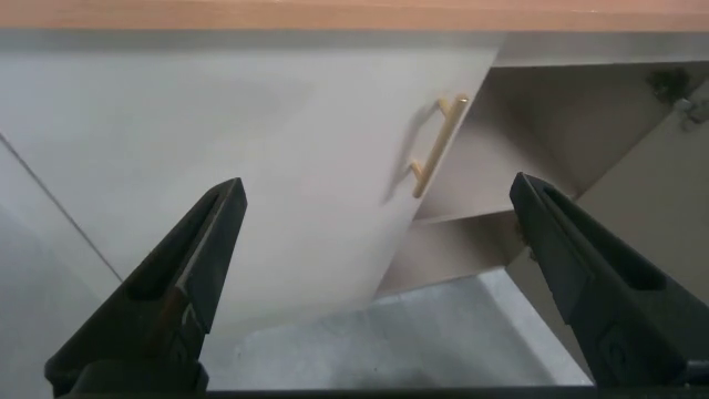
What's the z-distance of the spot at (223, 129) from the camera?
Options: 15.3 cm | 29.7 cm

29.7 cm

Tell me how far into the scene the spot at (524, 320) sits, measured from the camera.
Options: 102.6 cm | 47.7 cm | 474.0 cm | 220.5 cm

102.6 cm

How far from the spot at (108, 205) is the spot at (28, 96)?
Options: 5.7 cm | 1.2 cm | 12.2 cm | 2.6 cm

12.2 cm

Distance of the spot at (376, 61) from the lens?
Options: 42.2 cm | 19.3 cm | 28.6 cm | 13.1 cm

28.6 cm

